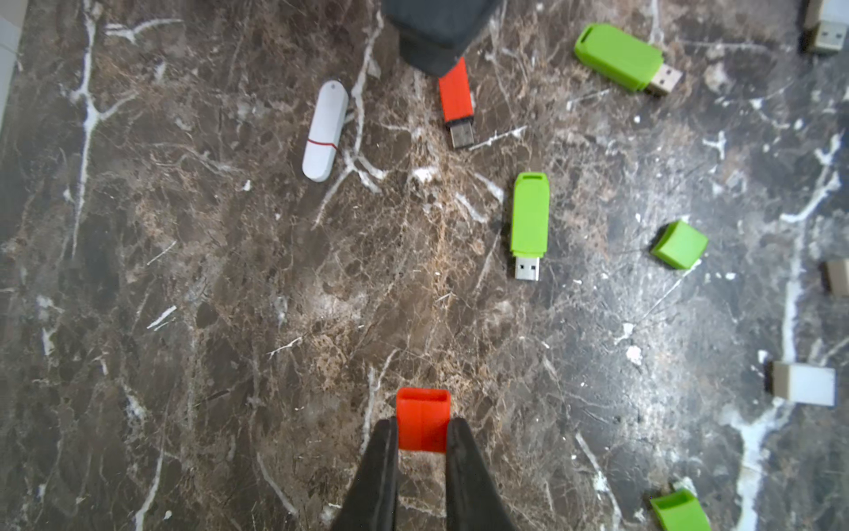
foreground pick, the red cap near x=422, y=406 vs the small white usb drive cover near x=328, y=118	The red cap
